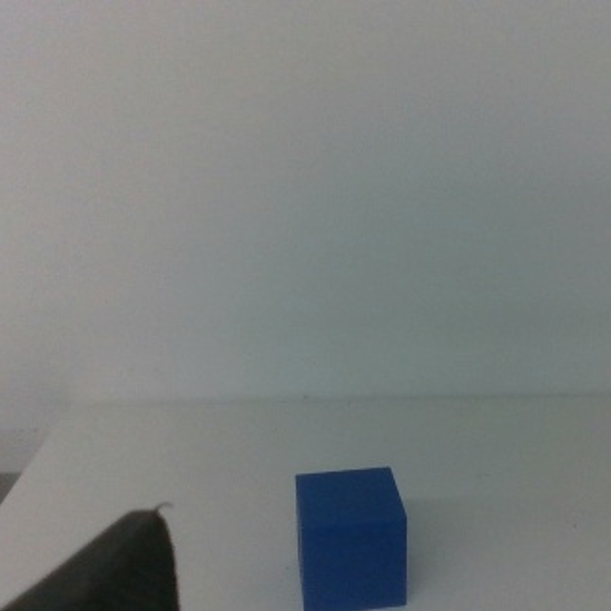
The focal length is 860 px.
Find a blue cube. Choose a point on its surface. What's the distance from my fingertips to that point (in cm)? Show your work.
Where the fingertips would meet: at (438, 569), depth ≈ 11.9 cm
Blue cube: at (348, 503), depth ≈ 42.0 cm
Forward = object depth − fingertip depth = 42.0 − 11.9 = 30.1 cm
Right of the fingertips ≈ -3.4 cm
Down from the fingertips ≈ 4.6 cm
Total distance = √(forward² + right² + down²) = √(30.1² + (-3.4)² + 4.6²) = 30.6 cm
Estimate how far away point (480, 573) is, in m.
0.46
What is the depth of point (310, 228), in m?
0.60
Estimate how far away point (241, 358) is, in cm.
63.8
